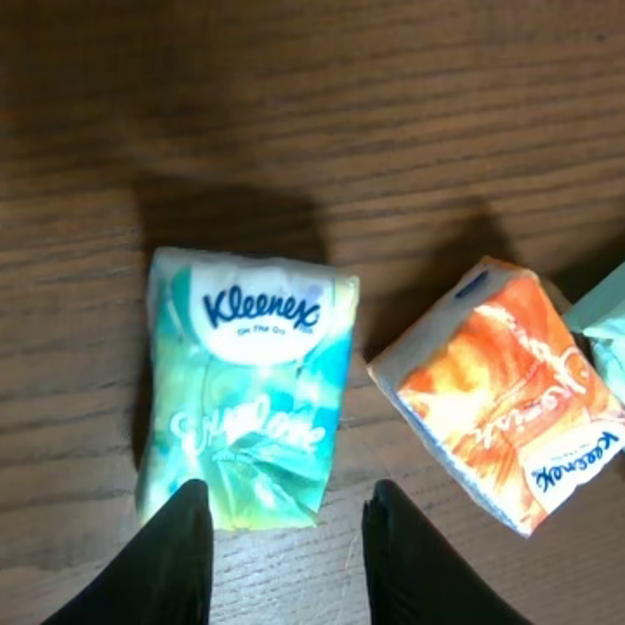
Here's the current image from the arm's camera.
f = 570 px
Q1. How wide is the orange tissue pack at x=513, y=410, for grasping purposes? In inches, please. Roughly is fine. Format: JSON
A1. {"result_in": 2}

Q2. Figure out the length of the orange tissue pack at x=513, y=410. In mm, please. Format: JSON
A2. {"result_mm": 75}

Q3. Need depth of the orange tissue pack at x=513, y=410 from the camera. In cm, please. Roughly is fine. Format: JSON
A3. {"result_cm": 16}

